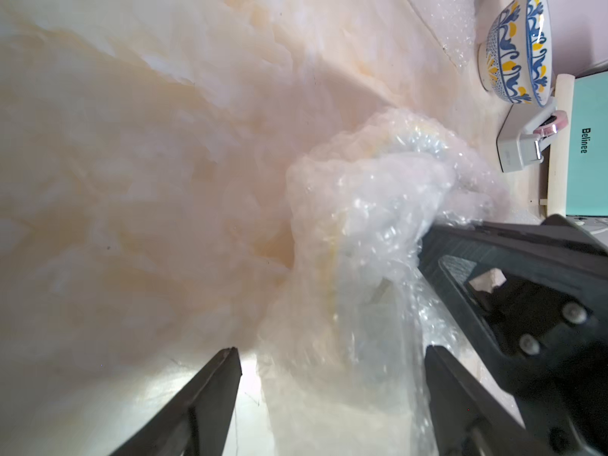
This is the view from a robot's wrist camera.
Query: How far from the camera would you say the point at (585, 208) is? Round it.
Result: about 41 cm
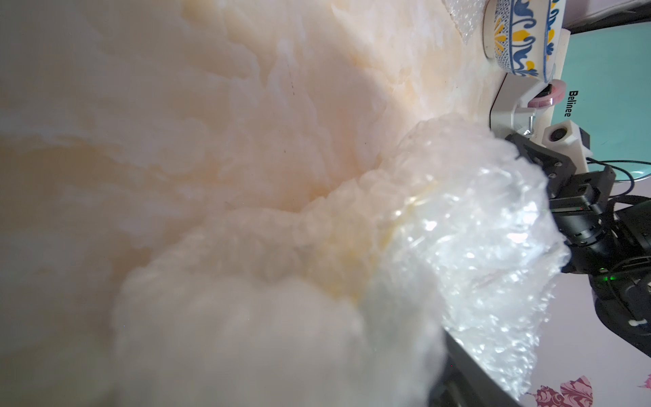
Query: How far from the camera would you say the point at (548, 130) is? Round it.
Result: about 34 cm
